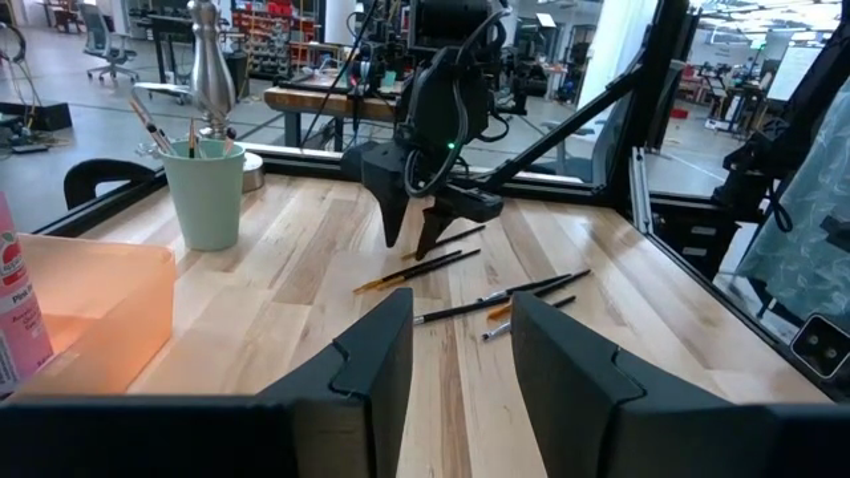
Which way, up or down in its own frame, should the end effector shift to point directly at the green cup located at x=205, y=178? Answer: down
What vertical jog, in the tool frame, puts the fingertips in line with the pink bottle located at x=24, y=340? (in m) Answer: 0.088 down
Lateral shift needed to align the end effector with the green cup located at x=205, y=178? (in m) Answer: 0.237 to the left
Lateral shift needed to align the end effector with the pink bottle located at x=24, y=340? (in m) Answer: 0.257 to the left
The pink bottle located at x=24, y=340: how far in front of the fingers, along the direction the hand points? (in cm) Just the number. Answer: 12.7
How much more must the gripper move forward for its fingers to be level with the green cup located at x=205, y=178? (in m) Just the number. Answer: 0.334
